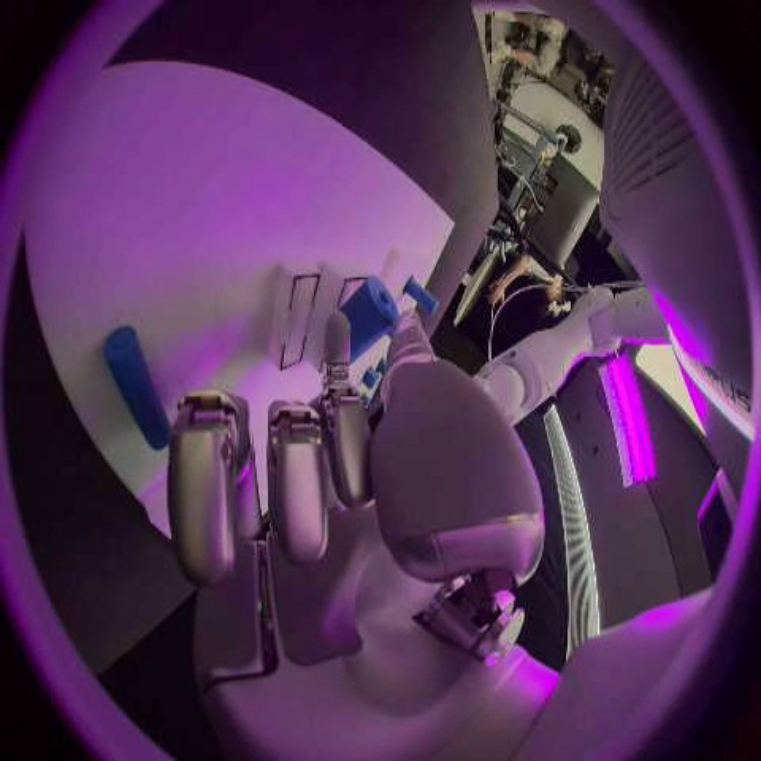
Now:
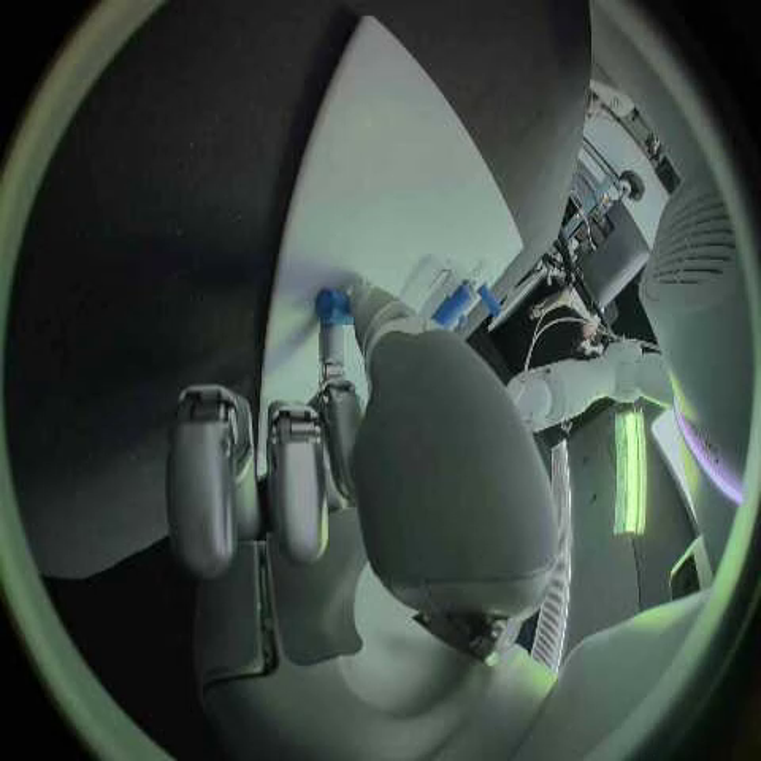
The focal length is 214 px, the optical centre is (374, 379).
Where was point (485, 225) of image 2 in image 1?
[365, 202]
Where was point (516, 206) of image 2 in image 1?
[413, 167]
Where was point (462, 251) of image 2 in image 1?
[339, 249]
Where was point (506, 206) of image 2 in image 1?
[393, 168]
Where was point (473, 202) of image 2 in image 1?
[311, 173]
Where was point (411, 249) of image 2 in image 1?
[228, 282]
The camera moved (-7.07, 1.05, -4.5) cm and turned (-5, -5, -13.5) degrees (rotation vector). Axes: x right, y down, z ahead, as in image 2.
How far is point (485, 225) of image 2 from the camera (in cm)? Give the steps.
In image 1: (365, 202)
Lens distortion: too large to triangulate
Depth by eye ≈ 15.3 cm
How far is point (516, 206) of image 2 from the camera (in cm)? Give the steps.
In image 1: (413, 167)
Lens distortion: too large to triangulate
Depth by eye ≈ 16.0 cm
